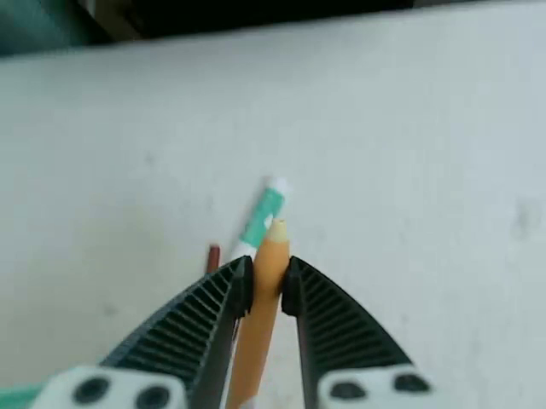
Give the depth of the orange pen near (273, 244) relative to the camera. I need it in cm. 13.3 cm.
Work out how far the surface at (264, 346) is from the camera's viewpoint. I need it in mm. 147 mm.
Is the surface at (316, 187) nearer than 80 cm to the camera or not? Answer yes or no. Yes.
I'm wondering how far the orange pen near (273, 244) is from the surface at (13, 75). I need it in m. 0.450 m.
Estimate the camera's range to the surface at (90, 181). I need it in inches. 14.8 in.
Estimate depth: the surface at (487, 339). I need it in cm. 28.6 cm.
